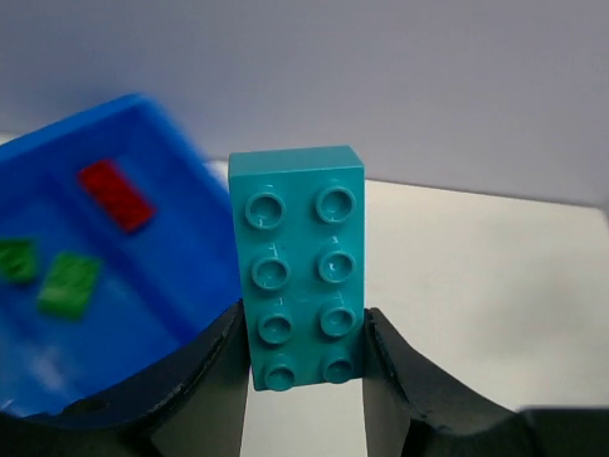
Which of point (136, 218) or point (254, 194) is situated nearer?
point (254, 194)

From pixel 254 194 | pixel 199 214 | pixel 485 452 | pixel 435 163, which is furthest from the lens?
pixel 435 163

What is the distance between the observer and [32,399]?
0.350 metres

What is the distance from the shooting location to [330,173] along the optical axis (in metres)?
0.110

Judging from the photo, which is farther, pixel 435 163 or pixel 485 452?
pixel 435 163

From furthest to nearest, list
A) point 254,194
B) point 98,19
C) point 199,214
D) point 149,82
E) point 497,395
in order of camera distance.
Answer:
point 497,395, point 199,214, point 149,82, point 98,19, point 254,194

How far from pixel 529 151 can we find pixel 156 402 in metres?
0.682

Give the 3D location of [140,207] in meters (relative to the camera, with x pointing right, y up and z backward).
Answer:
(-0.142, 0.018, -0.435)

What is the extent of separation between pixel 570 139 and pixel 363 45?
0.383 m

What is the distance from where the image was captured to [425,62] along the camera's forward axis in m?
0.459

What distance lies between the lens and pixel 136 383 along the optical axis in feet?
0.284

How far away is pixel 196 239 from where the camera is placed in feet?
1.528

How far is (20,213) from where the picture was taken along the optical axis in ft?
1.321

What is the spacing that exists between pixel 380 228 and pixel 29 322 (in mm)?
386

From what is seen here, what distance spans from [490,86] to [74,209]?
41.4 cm

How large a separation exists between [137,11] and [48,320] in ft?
0.773

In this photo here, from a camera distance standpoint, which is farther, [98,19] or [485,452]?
[98,19]

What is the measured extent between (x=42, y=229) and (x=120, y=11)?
0.181m

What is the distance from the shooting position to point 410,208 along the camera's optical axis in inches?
25.57

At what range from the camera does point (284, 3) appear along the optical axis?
371 millimetres

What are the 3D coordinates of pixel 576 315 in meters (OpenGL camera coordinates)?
(0.421, -0.134, -0.733)

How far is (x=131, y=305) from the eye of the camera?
414mm

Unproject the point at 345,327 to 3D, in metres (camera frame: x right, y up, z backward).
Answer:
(0.010, -0.025, -0.124)
